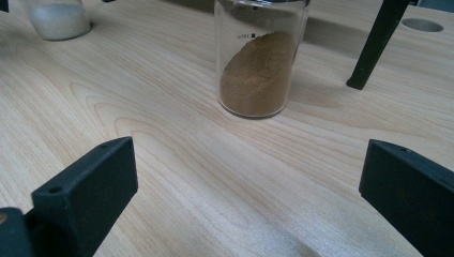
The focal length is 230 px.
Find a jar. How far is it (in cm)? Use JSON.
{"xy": [260, 26], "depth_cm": 11.2}
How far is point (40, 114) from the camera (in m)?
0.153
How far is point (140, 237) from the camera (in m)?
0.098
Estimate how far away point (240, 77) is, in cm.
13.3
